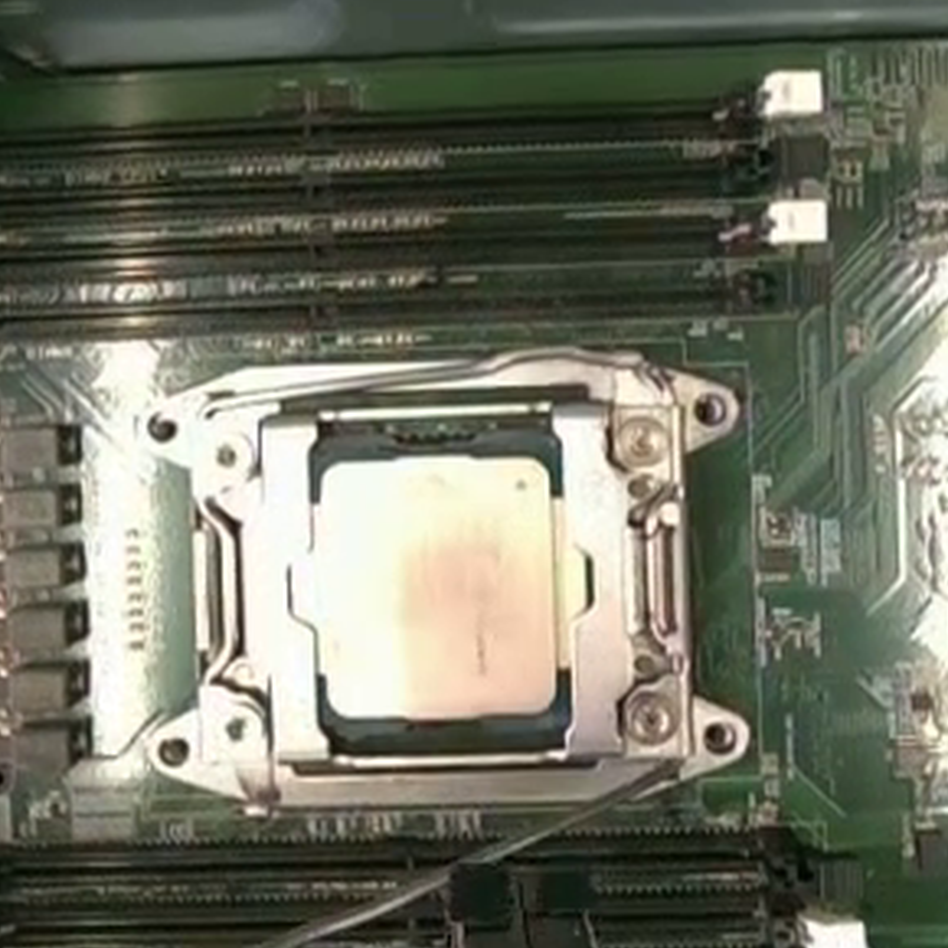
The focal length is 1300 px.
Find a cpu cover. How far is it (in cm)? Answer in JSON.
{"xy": [256, 560], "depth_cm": 21.8}
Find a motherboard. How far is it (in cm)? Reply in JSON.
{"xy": [936, 612], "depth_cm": 22.1}
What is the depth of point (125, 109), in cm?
22.6
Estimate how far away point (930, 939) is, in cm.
22.0
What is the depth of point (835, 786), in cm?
22.1
